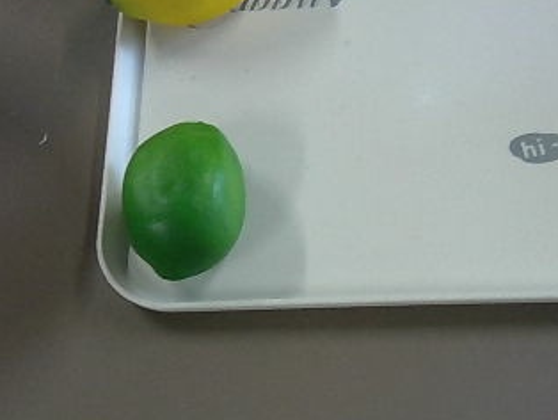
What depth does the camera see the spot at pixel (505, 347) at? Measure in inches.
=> Depth: 14 in.
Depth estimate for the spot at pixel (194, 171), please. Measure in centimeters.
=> It's about 35 cm away.
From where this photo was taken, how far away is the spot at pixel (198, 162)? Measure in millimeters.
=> The depth is 348 mm.
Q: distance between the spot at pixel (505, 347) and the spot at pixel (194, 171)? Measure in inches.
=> It comes to 6 in.
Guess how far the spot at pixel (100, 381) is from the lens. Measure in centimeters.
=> About 36 cm.
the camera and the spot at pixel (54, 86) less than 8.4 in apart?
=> No.
